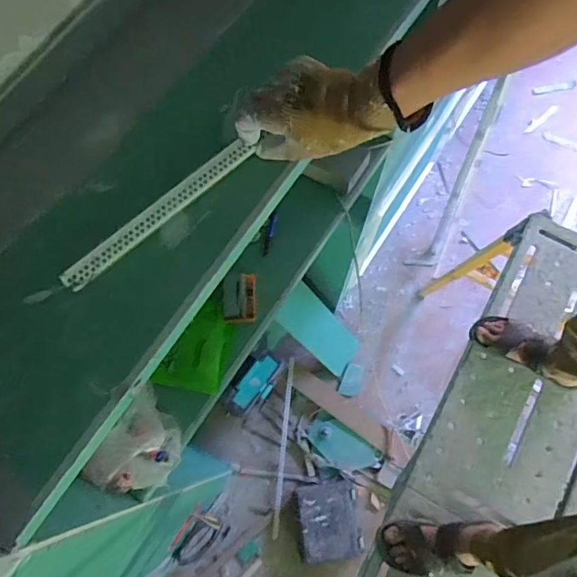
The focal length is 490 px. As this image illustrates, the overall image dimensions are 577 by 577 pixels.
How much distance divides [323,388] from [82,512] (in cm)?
170.3

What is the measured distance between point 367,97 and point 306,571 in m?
2.372

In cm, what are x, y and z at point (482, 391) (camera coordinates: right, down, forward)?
(46.9, 24.9, 117.7)

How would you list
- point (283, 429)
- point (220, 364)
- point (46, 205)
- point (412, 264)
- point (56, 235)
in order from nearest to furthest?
point (56, 235) → point (46, 205) → point (220, 364) → point (283, 429) → point (412, 264)

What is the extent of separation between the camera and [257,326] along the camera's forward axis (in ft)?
3.198

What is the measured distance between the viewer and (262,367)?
2.066 meters

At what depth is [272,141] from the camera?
1.769 ft

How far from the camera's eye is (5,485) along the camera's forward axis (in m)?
0.472

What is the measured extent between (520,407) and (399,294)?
1423 millimetres

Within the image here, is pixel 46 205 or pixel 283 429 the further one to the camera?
pixel 283 429

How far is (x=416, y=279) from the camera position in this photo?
259.7 centimetres

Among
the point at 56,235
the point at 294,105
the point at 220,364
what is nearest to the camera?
the point at 294,105

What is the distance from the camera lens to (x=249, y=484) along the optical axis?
91.40 inches

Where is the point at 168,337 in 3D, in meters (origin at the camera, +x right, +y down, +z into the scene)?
(-0.129, 0.052, 0.528)

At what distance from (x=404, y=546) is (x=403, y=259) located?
1758mm

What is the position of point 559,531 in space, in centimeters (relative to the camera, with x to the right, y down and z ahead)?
(44.7, 40.2, 80.4)

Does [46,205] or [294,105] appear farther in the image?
[46,205]

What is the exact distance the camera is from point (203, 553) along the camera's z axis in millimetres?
2190

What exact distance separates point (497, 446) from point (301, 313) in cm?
134.4

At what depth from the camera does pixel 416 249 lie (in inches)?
103.84

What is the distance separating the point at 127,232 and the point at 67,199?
9.6 centimetres

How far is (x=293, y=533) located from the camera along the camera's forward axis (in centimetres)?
235.2

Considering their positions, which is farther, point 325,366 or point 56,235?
point 325,366
